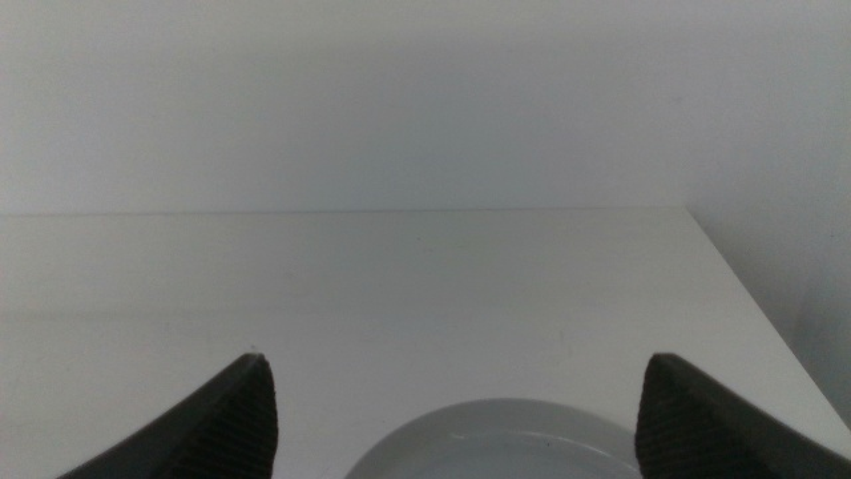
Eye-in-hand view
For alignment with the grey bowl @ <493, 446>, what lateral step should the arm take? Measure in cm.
Right 3.4 cm

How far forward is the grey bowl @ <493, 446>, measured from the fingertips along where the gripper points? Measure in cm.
About 18.2 cm

